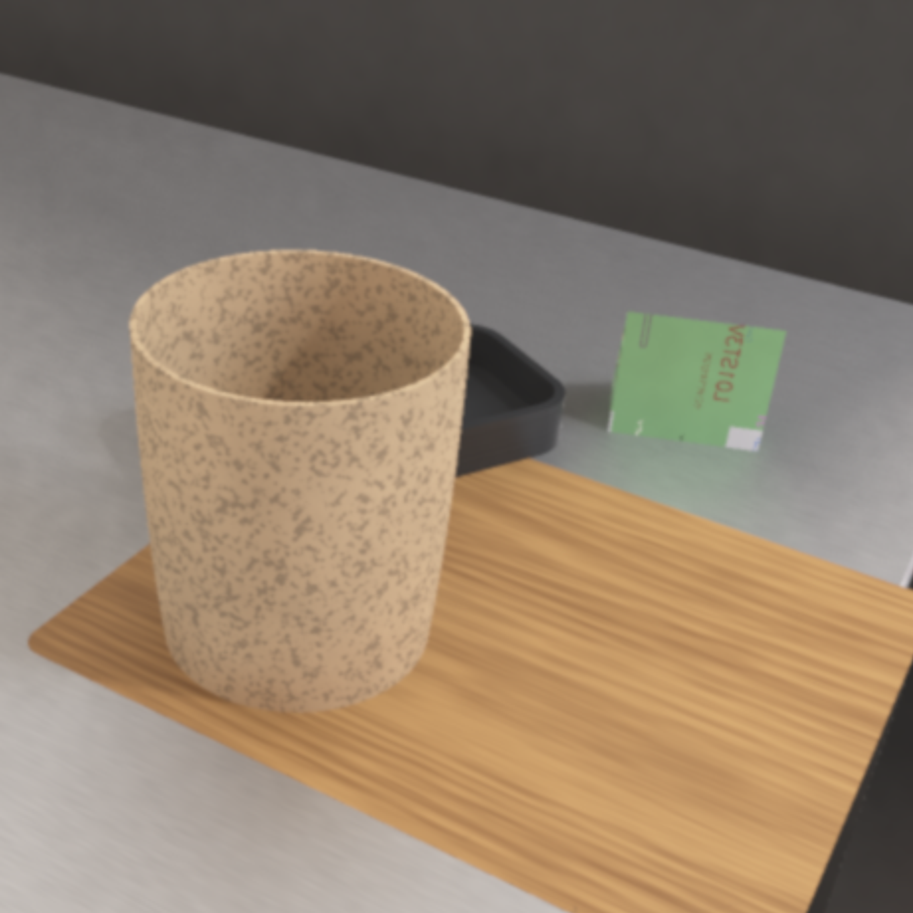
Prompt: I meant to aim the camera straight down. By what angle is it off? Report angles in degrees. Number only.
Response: 58

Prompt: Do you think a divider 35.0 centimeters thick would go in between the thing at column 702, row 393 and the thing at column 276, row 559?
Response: no

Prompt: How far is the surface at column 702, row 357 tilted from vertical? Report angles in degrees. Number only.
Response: 0

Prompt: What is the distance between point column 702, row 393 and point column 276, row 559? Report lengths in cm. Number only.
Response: 33.5

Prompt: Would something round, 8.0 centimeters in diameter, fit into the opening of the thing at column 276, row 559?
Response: yes

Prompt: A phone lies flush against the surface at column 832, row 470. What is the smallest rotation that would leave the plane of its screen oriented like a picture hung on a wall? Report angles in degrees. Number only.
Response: 90

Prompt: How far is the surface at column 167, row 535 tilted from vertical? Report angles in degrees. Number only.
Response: 3

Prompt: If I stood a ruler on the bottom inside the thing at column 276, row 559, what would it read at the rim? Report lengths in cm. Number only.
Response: 15.3

